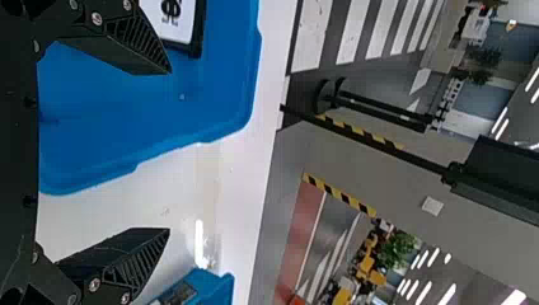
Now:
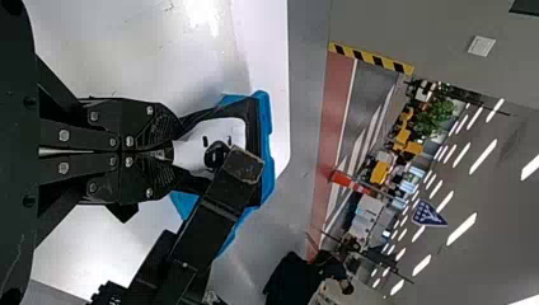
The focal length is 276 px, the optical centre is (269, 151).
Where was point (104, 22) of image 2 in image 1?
[107, 233]
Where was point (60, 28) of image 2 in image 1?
[68, 245]
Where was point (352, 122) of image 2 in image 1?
[319, 241]
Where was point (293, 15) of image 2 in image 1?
[275, 148]
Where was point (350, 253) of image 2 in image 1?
out of view
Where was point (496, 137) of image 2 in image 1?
[455, 282]
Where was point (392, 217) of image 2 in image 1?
out of view
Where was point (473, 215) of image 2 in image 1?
out of view
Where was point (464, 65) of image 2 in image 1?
[419, 218]
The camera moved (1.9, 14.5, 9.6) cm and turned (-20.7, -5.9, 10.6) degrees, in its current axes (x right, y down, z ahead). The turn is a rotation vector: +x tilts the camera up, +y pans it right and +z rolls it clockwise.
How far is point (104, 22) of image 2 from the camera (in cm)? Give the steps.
In image 1: (107, 233)
Lens distortion: small
With the camera's turn undone = (107, 233) rotated by (20.7, 5.9, -10.6) degrees = (158, 153)
Disparity in y = 153 − 22 = 131 px
Pixels from centre = 153 − 151 = 2 px
Depth = (focal length × move down − pixels from centre × move ahead) / disparity = (276 × 14.5 − 2 × 9.6) / 131 = (4002 − 19.2) / 131 = 3982.8 / 131 = 30.4 cm
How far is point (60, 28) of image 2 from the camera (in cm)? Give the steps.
In image 1: (68, 245)
Lens distortion: small
With the camera's turn undone = (68, 245) rotated by (20.7, 5.9, -10.6) degrees = (130, 168)
Disparity in y = 168 − 28 = 140 px
Pixels from centre = 168 − 151 = 17 px
Depth = (focal length × move down − pixels from centre × move ahead) / disparity = (276 × 14.5 − 17 × 9.6) / 140 = (4002 − 163.2) / 140 = 3838.8 / 140 = 27.4 cm
